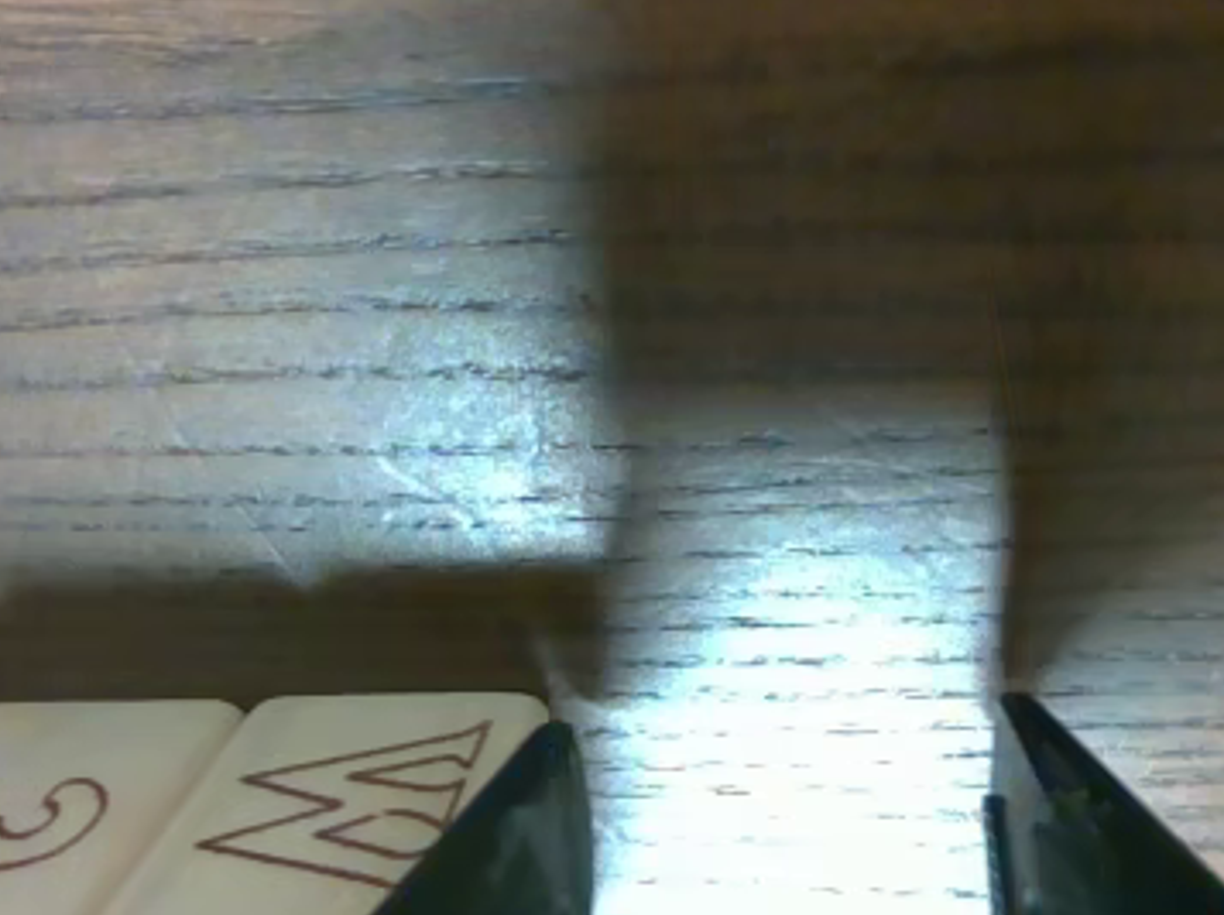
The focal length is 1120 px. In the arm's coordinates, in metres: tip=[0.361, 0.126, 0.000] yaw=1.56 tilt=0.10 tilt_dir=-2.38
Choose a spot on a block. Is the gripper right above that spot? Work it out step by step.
Block: at (330, 796)
Spot straight below the gripper: (763, 734)
Gap right in the image ≈ -0.035 m
Gap up in the image ≈ 0.004 m
Image right, in the arm's axes = (cos(yaw), sin(yaw)) = (cos(1.56), sin(1.56)) = (0.011, 1.000)
Image up, in the arm's axes = (-sin(yaw), cos(yaw)) = (-1.000, 0.011)
Move = gap right × image right + gap up × image up = -0.035 × (0.011, 1.000) + 0.004 × (-1.000, 0.011) = (-0.004, -0.035) m
New position = tip + move = (0.361, 0.126) + (-0.004, -0.035) = (0.357, 0.091) m
Length of the move = √((-0.004)² + (-0.035)²) = 0.035 m
Lined up (within 0.02 m)? 0.035 ≥ 0.02, so no
